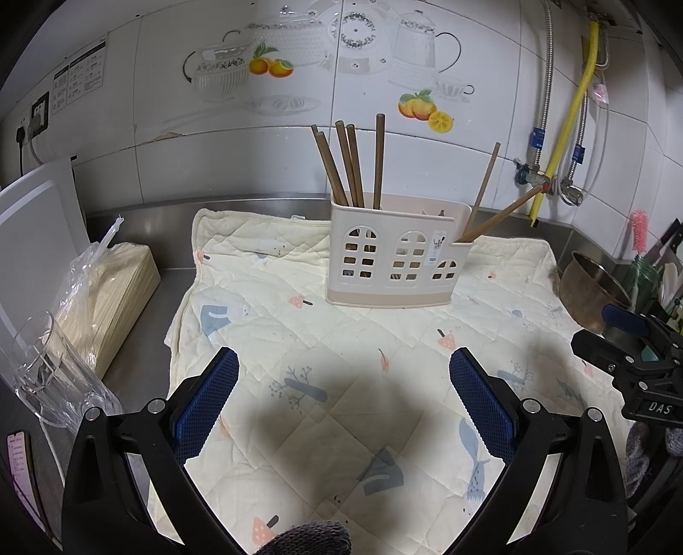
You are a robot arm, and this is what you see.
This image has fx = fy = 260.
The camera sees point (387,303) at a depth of 360 mm.
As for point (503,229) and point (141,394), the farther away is point (503,229).
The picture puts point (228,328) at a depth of 296 mm.
